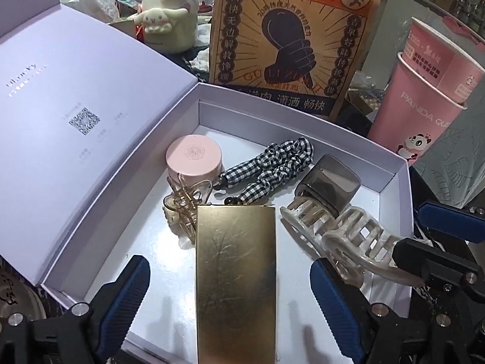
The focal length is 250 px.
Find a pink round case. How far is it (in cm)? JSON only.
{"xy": [193, 158], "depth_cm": 21.4}
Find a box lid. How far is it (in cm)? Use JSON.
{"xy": [48, 102], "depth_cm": 14.7}
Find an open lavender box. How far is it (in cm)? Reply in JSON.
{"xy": [336, 140], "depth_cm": 21.8}
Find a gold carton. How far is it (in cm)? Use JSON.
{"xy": [236, 291], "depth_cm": 12.6}
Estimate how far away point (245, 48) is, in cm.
20.5
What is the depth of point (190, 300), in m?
0.170
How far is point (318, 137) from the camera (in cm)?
22.4
